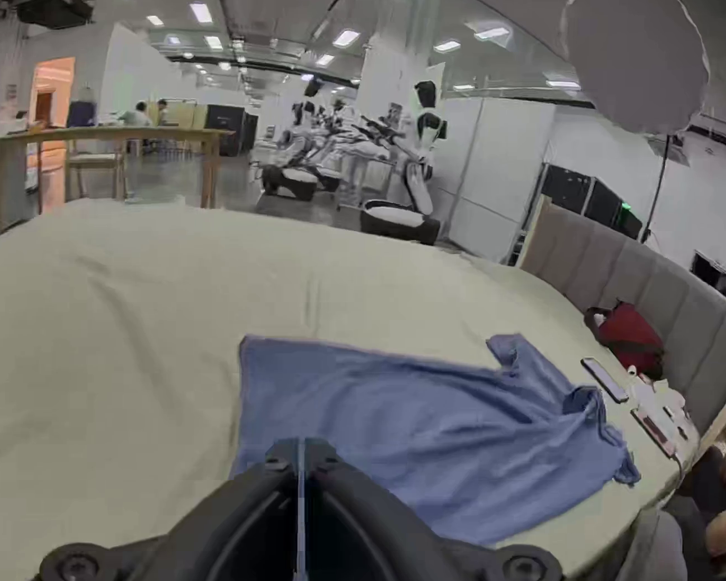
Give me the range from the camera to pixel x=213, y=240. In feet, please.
Close to 2.5 feet.

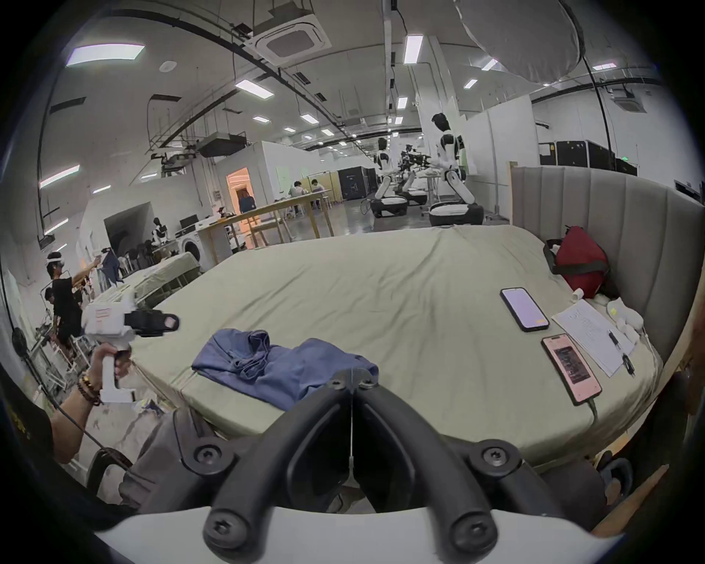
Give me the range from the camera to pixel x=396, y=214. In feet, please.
Close to 12.5 feet.

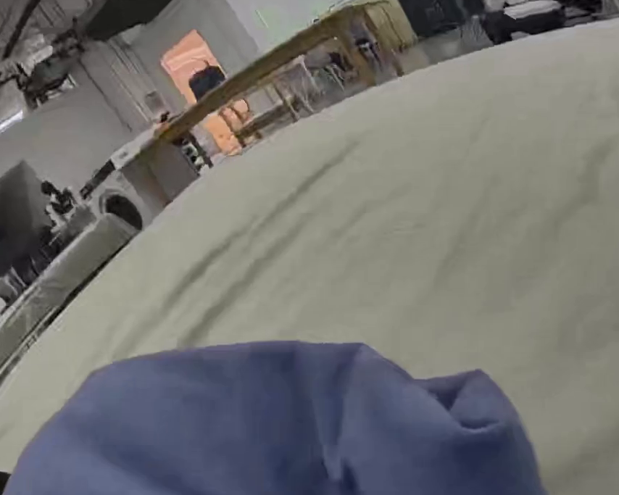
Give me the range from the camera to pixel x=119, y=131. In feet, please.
Close to 24.7 feet.

